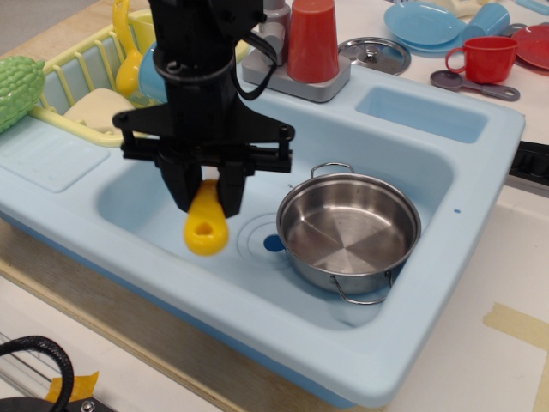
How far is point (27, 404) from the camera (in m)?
0.269
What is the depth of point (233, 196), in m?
0.314
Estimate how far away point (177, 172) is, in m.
0.303
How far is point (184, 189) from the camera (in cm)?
31.4
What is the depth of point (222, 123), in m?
0.277
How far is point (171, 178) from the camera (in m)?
0.308
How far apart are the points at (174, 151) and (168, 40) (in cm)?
7.1
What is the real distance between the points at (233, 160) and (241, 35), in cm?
7.3
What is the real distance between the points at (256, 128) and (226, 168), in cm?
2.8
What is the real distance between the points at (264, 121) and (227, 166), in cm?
3.3
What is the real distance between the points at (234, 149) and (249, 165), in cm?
1.4
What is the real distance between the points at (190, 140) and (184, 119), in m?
0.013
